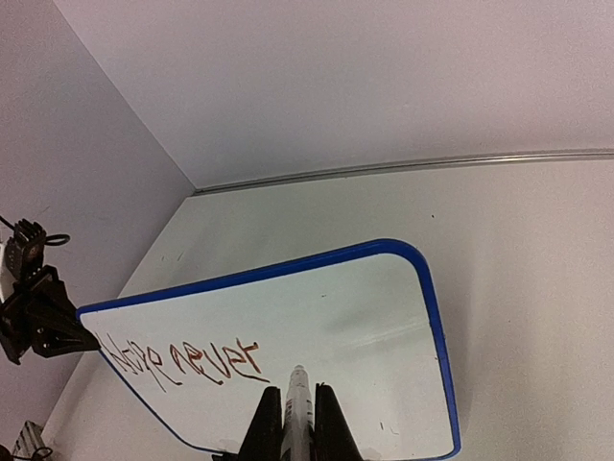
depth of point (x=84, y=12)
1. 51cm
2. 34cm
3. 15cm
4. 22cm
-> 1
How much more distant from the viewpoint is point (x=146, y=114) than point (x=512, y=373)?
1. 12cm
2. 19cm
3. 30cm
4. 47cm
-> 4
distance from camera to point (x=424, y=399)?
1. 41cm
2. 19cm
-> 2
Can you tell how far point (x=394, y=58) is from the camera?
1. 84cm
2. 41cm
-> 2
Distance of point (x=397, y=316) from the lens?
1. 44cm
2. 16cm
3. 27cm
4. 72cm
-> 2
